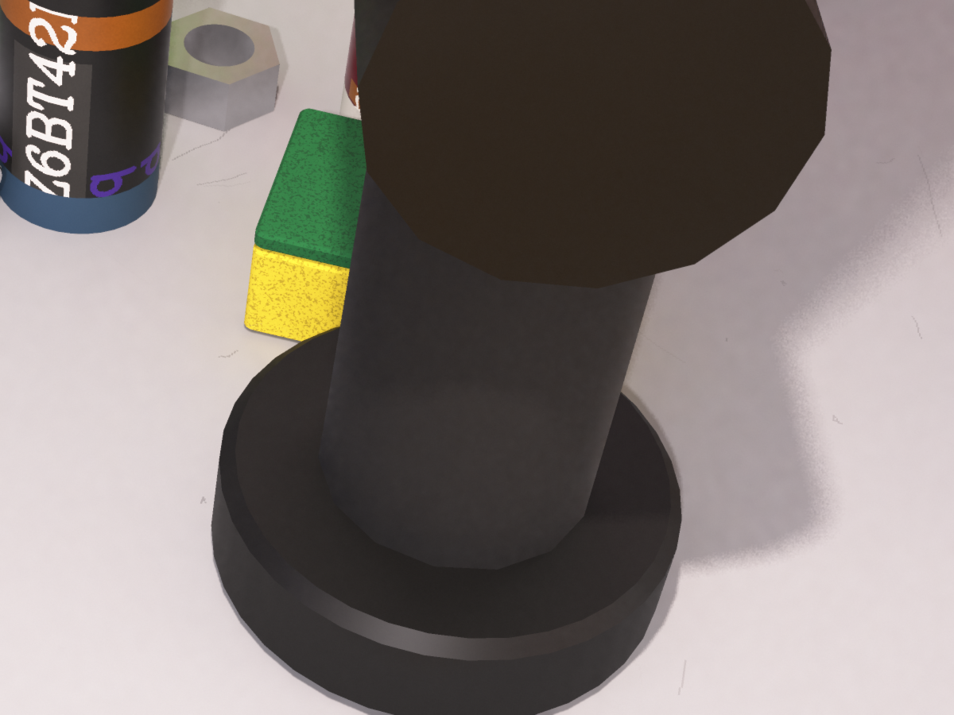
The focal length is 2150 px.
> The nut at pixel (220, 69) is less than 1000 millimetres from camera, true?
Yes.
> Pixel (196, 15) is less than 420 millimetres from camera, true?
No.
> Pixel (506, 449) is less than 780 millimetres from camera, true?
Yes.
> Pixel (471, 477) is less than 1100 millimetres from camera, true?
Yes.
